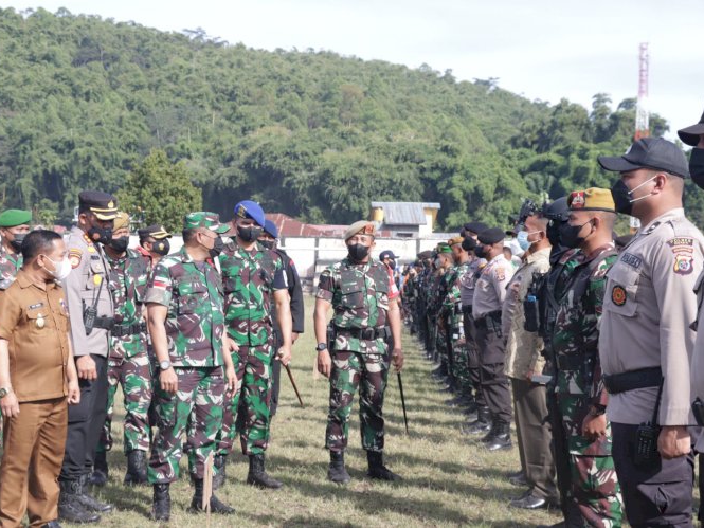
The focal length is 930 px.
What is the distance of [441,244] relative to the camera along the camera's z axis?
53.7 feet

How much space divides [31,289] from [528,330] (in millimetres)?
3209

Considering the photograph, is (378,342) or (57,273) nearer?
(57,273)

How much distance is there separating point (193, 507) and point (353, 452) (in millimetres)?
2544

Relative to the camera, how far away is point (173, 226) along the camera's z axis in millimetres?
61685

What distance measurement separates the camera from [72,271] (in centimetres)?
648

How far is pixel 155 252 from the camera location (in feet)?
29.6

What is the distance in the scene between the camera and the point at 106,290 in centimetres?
690

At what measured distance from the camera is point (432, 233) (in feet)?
252

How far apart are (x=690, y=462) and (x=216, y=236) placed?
385 centimetres

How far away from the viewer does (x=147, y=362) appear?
7.81 meters

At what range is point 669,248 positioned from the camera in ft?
12.8

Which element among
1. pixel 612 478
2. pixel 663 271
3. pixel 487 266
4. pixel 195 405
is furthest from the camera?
pixel 487 266

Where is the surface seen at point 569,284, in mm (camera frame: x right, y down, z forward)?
(1241, 115, 5347)

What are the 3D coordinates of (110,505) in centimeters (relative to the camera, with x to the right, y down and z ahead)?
(-177, 177, 685)

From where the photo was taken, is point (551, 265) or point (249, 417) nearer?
point (551, 265)

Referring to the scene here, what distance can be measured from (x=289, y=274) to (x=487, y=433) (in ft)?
9.20

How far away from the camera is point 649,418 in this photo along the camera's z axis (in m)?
3.90

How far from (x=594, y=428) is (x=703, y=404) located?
1527mm

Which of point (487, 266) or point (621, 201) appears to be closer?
point (621, 201)

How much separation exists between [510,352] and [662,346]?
3279 millimetres

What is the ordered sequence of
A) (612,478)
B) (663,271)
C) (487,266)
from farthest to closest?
(487,266) > (612,478) > (663,271)

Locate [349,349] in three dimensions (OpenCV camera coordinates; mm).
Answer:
(-18, 712, 7758)
